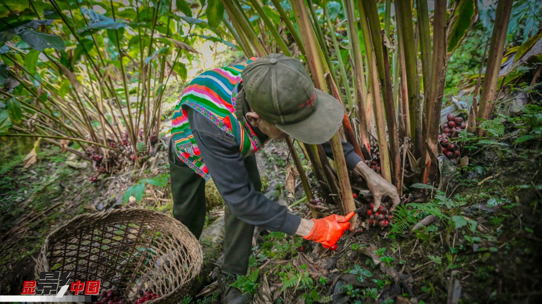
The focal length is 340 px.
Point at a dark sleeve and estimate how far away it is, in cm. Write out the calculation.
Location: (237, 178)
Opposite edges: (188, 111), (289, 234)
Size in pixels = √((289 − 188)² + (234 − 111)²) = 159 px
Real size ≈ 45.1 cm
Distance from the camera = focal length × real size ÷ size in pixels = 340 × 45.1 ÷ 159 = 96.4 cm
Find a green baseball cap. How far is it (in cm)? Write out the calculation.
Location: (291, 99)
Opposite edges: (246, 65), (334, 133)
Size in pixels = √((334 − 246)² + (133 − 65)²) = 111 px
Real size ≈ 27.5 cm
Distance from the camera = focal length × real size ÷ size in pixels = 340 × 27.5 ÷ 111 = 84.2 cm
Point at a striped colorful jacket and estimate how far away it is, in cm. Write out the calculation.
Location: (215, 109)
Opposite edges: (193, 169), (229, 66)
Size in pixels = √((229 − 193)² + (169 − 66)²) = 109 px
Real size ≈ 31.5 cm
Distance from the camera = focal length × real size ÷ size in pixels = 340 × 31.5 ÷ 109 = 98.3 cm
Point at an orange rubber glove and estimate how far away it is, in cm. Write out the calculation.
Location: (329, 229)
Opposite edges: (305, 239), (353, 215)
Size in pixels = √((353 − 305)² + (239 − 215)²) = 54 px
Real size ≈ 16.1 cm
Distance from the camera = focal length × real size ÷ size in pixels = 340 × 16.1 ÷ 54 = 101.4 cm
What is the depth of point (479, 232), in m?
0.83
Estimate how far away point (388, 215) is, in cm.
101.2
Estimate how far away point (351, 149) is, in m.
1.06
